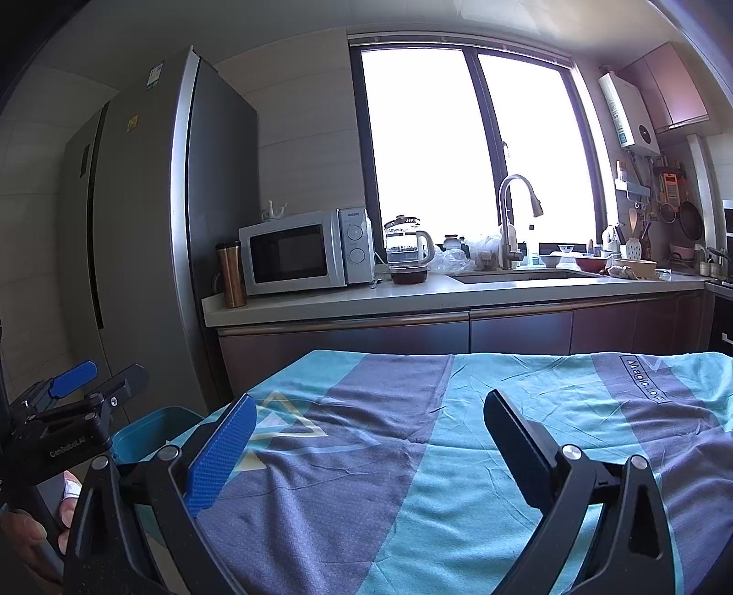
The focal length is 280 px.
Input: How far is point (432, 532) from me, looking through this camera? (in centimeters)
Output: About 16.5 cm from the camera.
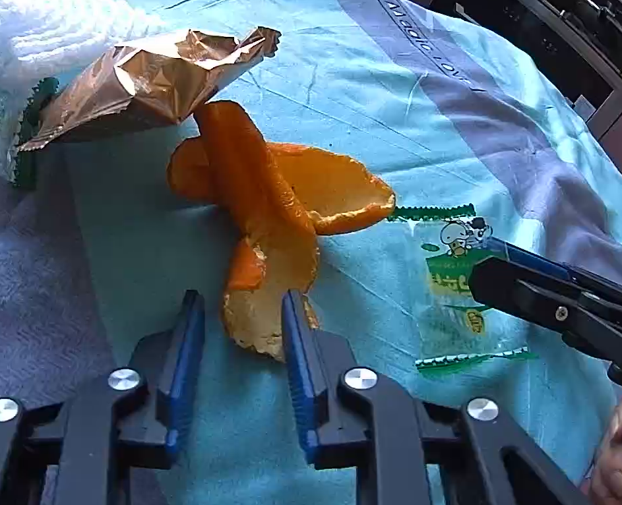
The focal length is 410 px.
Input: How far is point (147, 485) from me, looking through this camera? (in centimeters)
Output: About 9.4 cm from the camera.
